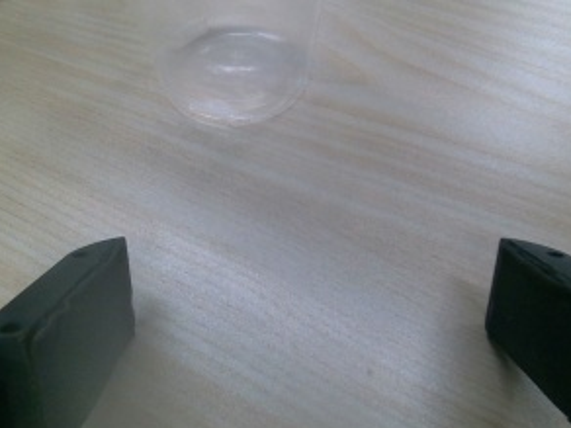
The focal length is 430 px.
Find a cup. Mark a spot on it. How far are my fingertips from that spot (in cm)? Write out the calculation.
Where the fingertips would meet: pixel (306, 258), depth ≈ 11.2 cm
Cup: pixel (229, 43), depth ≈ 15.3 cm
Forward = object depth − fingertip depth = 15.3 − 11.2 = 4.1 cm
Right of the fingertips ≈ -2.4 cm
Down from the fingertips ≈ -7.5 cm
Straight-line distance = √(forward² + right² + down²) = √(4.1² + (-2.4)² + (-7.5)²) = 8.9 cm
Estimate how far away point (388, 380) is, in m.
0.099
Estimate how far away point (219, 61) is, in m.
0.149
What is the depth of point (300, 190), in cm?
12.4
